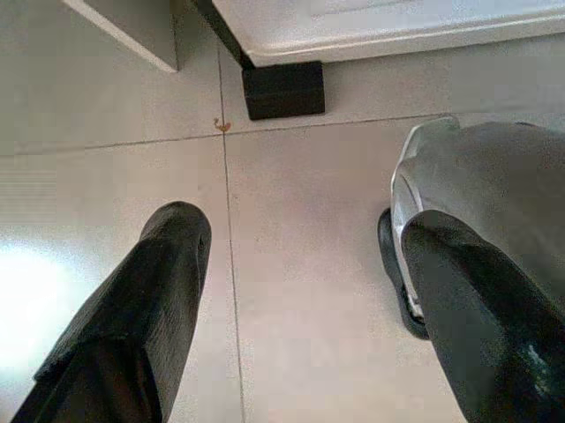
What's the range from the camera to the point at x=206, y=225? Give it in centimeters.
9.7 centimeters
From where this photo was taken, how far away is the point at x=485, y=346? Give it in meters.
0.065 meters
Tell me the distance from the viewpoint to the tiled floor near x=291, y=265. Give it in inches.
21.4 inches
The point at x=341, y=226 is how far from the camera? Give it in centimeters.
53.2 centimeters
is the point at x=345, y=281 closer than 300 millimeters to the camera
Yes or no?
no
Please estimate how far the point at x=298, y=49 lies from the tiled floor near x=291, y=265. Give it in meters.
0.300 meters
